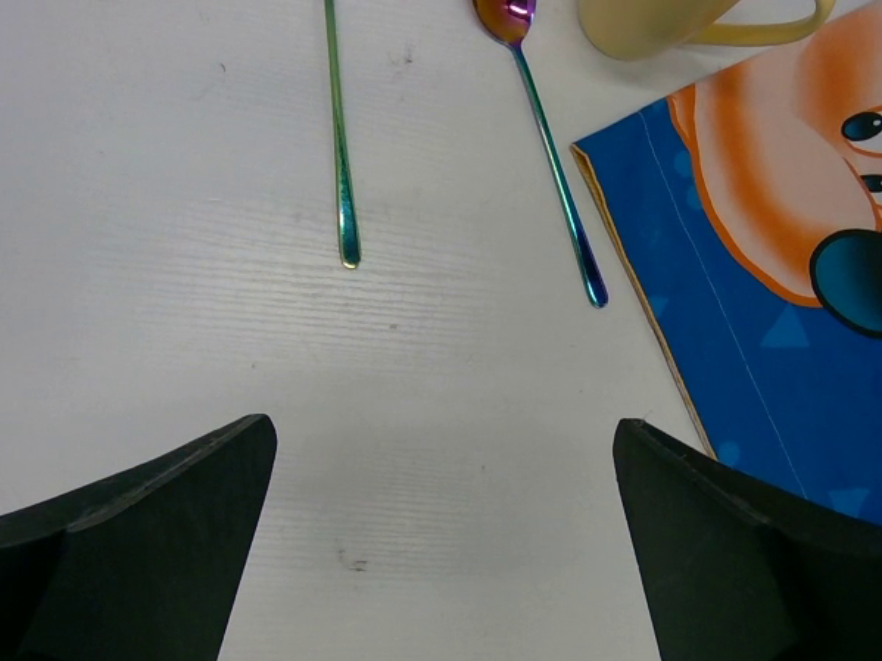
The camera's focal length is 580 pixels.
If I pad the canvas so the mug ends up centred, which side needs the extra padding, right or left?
Right.

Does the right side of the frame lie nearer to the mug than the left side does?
Yes.

